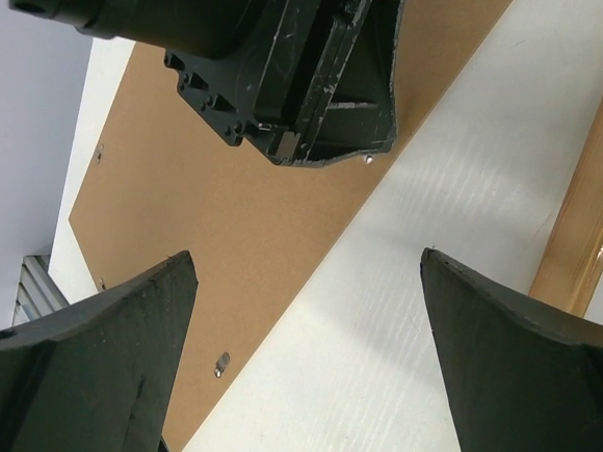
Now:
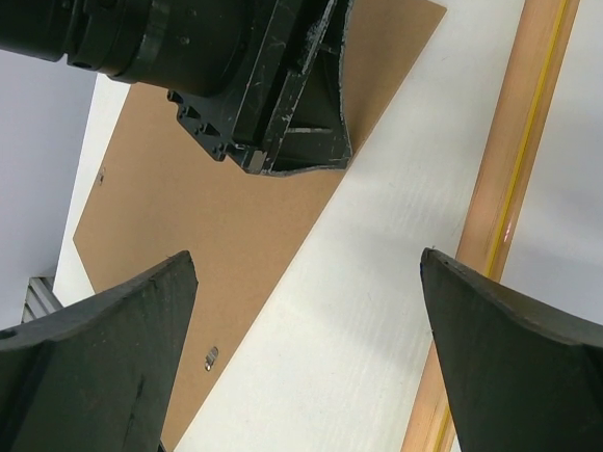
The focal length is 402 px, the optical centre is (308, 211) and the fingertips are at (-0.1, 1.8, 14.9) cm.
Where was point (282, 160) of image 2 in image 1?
[320, 146]
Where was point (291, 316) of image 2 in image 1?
[315, 329]
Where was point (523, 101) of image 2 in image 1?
out of view
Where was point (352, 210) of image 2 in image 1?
[395, 212]
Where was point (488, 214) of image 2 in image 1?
[584, 228]
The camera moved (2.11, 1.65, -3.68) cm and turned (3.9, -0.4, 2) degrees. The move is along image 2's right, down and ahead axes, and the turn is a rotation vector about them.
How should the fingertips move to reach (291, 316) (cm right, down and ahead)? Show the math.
In image 1: (315, 329)
Lens distortion: small
Corrected for the turn = (315, 329) rotated by (-3.9, 0.4, -2) degrees = (323, 359)
Shift in y = 359 − 316 = 43 px
Pixels from centre = 359 − 211 = 148 px
Depth = (focal length × move down − pixels from centre × move ahead) ÷ shift = (402 × 1.65 − 148 × (-3.68)) ÷ 43 = (663.3 − (-544.64)) ÷ 43 = 1207.94 ÷ 43 = 28.1 cm
Right of the camera = (x − centre x) × depth ÷ focal length = (291 − 308) × 28.1 ÷ 402 = -1.2 cm
Down from the camera = (y − centre y) × depth ÷ focal length = (316 − 211) × 28.1 ÷ 402 = 7.3 cm
From the fingertips = (right, down, depth) − fingertips = (-1.2, 7.3, 28.1) − (-0.1, 1.8, 14.9) = (-1.1, 5.5, 13.2) cm
Between the fingers? no
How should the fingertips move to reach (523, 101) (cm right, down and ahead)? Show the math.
In image 1: out of view, so can't triangulate
Estimated depth ≈ 19.5 cm
Right of the camera ≈ 10.6 cm
Down from the camera ≈ -5.4 cm
From the fingertips = (right, down, depth) − fingertips = (10.6, -5.4, 19.5) − (-0.1, 1.8, 14.9) = (10.7, -7.2, 4.6) cm
Between the fingers? no
